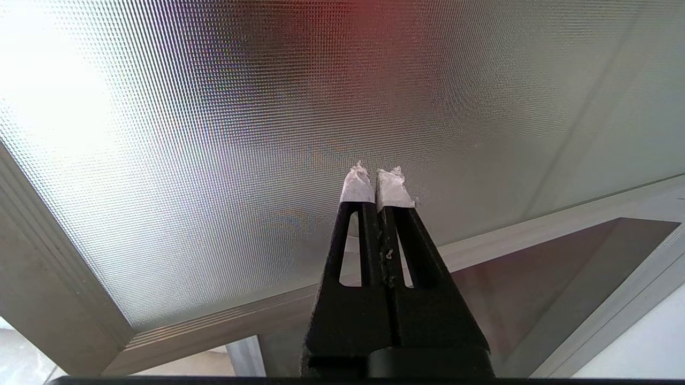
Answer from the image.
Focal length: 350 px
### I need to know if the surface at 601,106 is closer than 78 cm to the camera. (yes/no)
Yes.

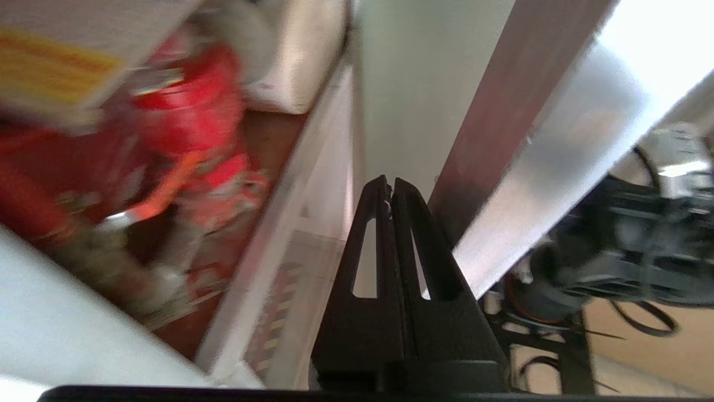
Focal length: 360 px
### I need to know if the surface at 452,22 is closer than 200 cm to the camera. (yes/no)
Yes.

